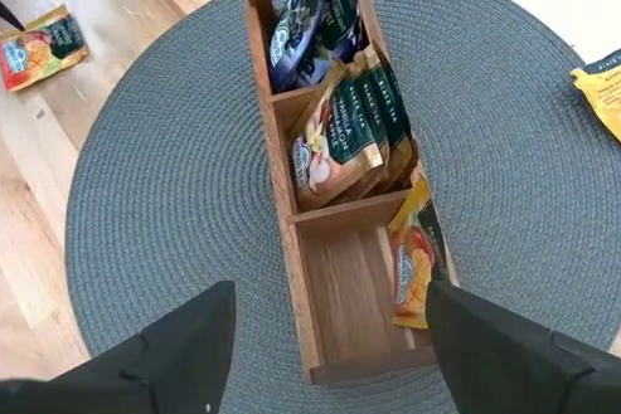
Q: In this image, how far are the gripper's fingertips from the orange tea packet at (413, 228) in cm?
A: 10.4
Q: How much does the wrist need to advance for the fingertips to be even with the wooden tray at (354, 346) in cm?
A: 9.4
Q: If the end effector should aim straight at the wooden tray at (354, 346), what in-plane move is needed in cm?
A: right 2.2 / down 8.6
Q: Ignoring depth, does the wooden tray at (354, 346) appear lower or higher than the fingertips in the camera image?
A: lower
